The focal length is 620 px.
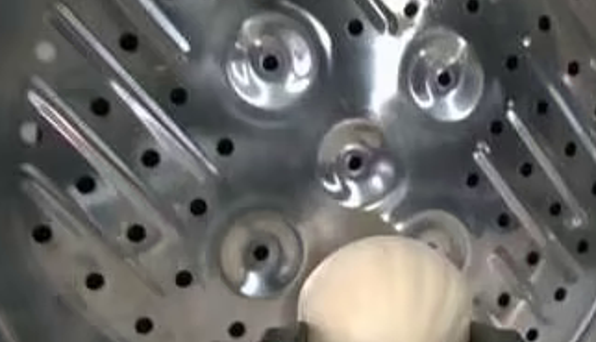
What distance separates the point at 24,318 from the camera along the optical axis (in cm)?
22.2

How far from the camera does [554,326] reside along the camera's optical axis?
271mm

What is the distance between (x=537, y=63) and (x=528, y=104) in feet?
0.06

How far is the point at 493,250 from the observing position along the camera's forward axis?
26.4 cm

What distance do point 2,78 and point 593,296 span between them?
25.7 cm

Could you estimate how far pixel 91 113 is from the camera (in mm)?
222

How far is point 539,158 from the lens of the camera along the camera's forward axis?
0.26 meters

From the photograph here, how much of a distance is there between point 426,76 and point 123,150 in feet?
0.40

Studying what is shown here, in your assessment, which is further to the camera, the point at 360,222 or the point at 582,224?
the point at 582,224

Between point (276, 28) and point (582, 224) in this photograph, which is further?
point (582, 224)

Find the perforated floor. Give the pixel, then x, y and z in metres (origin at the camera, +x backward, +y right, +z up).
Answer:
(319, 74), at (-0.238, 0.009, 0.037)

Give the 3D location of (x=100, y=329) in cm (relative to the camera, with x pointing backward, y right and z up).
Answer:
(-23.1, -7.2, -5.9)

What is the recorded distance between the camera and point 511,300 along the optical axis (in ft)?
0.88

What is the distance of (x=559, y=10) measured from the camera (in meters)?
0.26

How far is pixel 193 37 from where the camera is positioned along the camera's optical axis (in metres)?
0.23

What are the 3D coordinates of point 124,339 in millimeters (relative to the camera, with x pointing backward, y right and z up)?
(-234, -64, -63)

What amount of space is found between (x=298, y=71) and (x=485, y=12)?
0.08 meters

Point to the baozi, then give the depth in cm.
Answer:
(385, 315), 22.3 cm

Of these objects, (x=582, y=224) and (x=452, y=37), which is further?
(x=582, y=224)
